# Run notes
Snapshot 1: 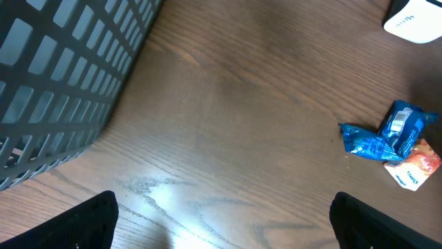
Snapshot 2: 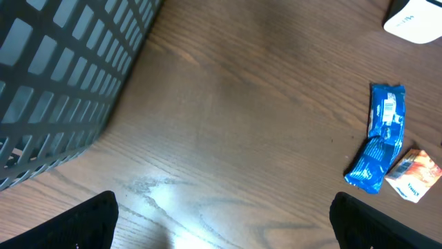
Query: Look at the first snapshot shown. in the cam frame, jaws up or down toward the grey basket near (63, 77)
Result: up
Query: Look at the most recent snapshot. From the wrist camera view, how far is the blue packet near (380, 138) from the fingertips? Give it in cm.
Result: 38.7
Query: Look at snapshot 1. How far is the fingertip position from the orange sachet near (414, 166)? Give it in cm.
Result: 41.5
